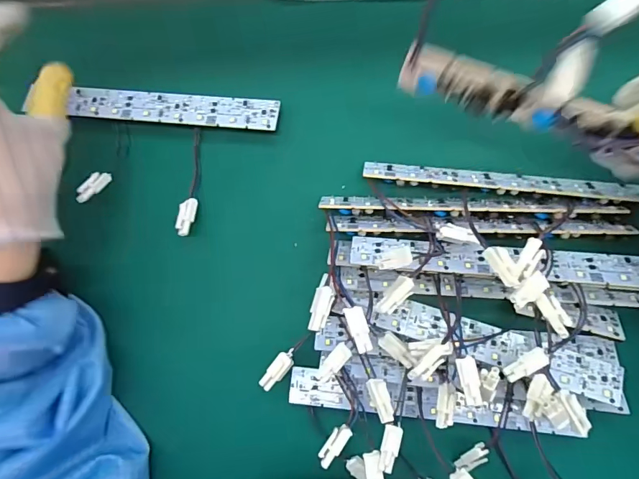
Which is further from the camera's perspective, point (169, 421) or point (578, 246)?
point (169, 421)

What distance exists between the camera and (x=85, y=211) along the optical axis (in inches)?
11.06

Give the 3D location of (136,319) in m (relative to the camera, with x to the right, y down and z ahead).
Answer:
(-0.135, 0.059, 0.314)

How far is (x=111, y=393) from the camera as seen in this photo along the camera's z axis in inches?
12.45

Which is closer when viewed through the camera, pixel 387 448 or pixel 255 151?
pixel 387 448

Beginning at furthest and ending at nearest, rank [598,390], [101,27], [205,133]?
[101,27] > [205,133] > [598,390]

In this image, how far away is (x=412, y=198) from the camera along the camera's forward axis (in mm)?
293

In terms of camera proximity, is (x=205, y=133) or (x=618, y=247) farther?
(x=205, y=133)

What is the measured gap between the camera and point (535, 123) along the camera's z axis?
9.20 inches

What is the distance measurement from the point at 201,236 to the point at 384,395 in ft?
0.549

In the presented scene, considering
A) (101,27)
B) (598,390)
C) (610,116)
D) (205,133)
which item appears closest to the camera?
(610,116)

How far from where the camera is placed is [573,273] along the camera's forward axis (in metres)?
0.256

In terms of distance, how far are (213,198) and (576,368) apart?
266mm

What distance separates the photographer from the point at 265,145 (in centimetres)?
33.0

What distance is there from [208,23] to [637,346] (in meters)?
0.481

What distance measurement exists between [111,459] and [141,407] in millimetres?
39

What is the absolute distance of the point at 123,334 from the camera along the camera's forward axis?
318mm

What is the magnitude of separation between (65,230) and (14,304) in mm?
52

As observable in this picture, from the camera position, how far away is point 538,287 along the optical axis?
0.227 meters

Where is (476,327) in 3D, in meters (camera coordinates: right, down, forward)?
(0.102, 0.057, 0.277)

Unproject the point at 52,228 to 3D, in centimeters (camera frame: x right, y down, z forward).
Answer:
(-15.9, -0.6, 25.4)

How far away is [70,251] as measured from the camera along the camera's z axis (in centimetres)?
27.7
